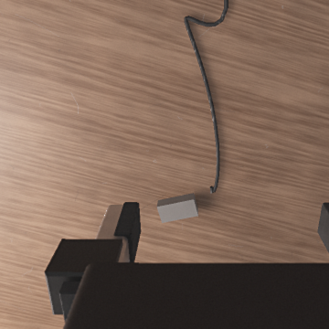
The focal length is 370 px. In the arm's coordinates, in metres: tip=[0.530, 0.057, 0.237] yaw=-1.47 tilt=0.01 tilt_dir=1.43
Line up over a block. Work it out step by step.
Block: pixel (177, 207)
Going straight down, the gripper lands at: (211, 101)
Offset right in the picture: about -0.035 m
Offset up in the picture: about -0.115 m
Picture right, in the arm's axes = (cos(yaw), sin(yaw)) = (cos(-1.47), sin(-1.47)) = (0.101, -0.995)
Picture up, in the arm's axes = (-sin(yaw), cos(yaw)) = (0.995, 0.101)
Move = offset right * picture right + offset up * picture up = -0.035 * (0.101, -0.995) + (-0.115) * (0.995, 0.101) = (-0.118, 0.023) m
New position = tip + move = (0.530, 0.057) + (-0.118, 0.023) = (0.412, 0.080) m
Length of the move = sqrt((-0.118)^2 + 0.023^2) = 0.120 m
Lined up already (within 0.02 m)? 0.120 >= 0.02, so no
